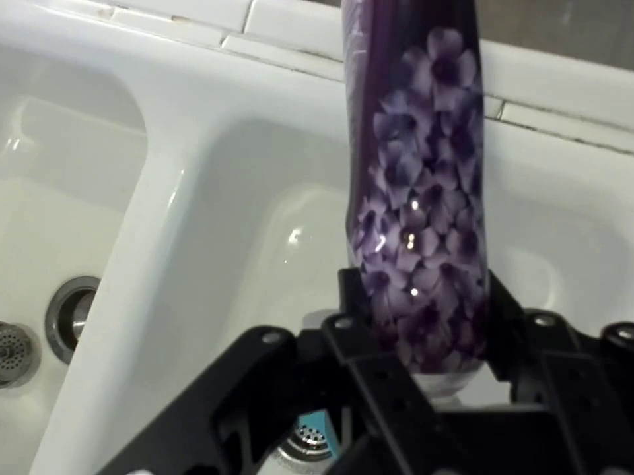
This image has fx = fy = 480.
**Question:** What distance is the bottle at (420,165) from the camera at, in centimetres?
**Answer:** Roughly 14.2 cm.

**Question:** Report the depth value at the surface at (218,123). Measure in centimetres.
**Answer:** I'd estimate 40.5 cm.

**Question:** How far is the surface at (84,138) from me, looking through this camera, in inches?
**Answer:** 25.4 in or so.

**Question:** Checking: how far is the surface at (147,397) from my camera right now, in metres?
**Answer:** The surface at (147,397) sits about 0.453 m away.

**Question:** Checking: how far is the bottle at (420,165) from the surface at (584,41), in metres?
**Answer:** approx 1.429 m

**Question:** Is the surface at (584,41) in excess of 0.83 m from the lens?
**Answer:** Yes

